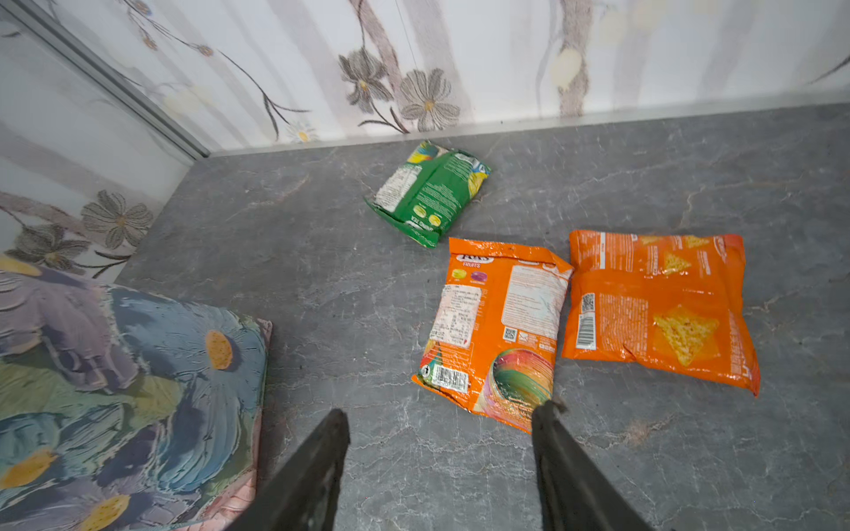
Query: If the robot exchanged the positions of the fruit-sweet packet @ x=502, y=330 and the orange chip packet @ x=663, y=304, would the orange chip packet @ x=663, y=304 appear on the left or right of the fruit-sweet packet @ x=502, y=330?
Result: left
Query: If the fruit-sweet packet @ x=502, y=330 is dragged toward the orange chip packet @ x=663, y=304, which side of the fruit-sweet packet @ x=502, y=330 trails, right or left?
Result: left
